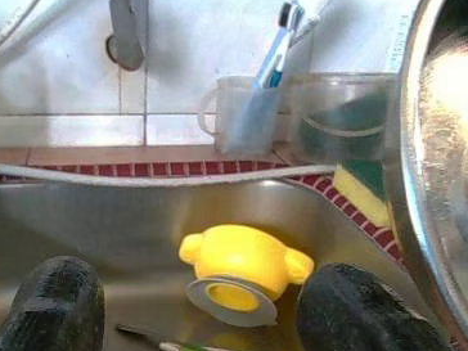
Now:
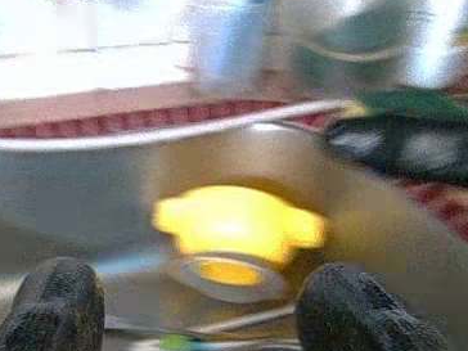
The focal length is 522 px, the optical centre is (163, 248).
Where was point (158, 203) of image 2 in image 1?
[182, 236]
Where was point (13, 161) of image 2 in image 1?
[72, 190]
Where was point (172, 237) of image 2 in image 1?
[192, 266]
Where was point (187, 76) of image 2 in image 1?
[213, 139]
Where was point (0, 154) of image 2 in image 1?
[63, 184]
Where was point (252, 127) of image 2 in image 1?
[262, 182]
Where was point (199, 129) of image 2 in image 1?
[220, 179]
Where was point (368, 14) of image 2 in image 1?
[358, 102]
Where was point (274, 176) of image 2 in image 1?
[276, 222]
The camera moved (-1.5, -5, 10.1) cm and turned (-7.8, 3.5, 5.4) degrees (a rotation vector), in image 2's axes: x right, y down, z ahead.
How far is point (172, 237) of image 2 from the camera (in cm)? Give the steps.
Same point in image 1: (192, 266)
Lens distortion: small
Without the rotation = (192, 266) rotated by (7.8, -3.5, -5.4) degrees = (158, 194)
Disparity in y = 194 - 237 = -43 px
Pixels from centre = 194 - 248 = -54 px
Depth = (focal length × move down - pixels from centre × move ahead) / disparity = (522 × (-5) - (-54) × 10.1) / (-43) = (-2610 - (-545.4)) / (-43) = -2064.6 / (-43) = 48.0 cm
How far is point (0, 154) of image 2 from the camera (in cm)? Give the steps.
Same point in image 1: (63, 184)
Lens distortion: small
Without the rotation = (63, 184) rotated by (7.8, -3.5, -5.4) degrees = (17, 121)
Disparity in y = 121 - 154 = -33 px
Pixels from centre = 121 - 248 = -127 px
Depth = (focal length × move down - pixels from centre × move ahead) / disparity = (522 × (-5) - (-127) × 10.1) / (-33) = (-2610 - (-1282.7)) / (-33) = -1327.3 / (-33) = 40.2 cm
